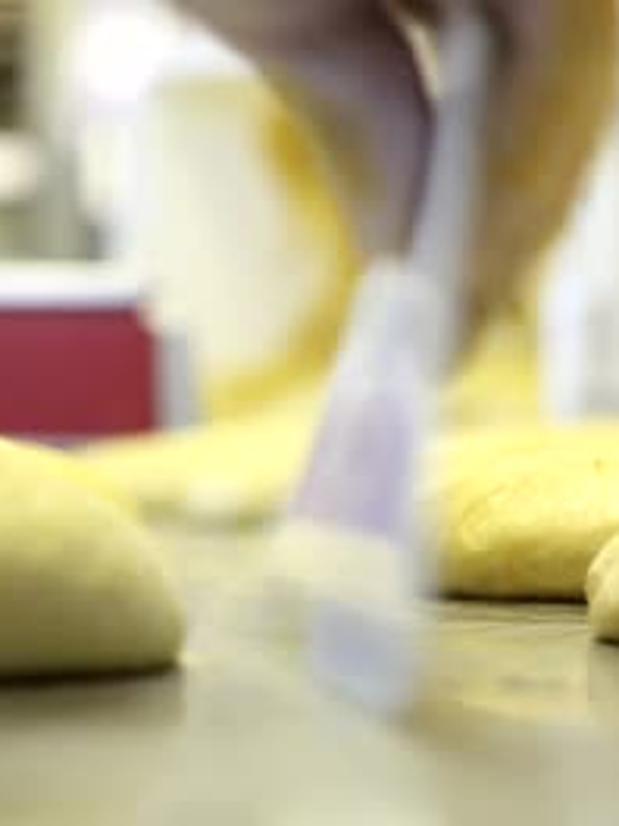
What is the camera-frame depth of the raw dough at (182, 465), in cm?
167.9
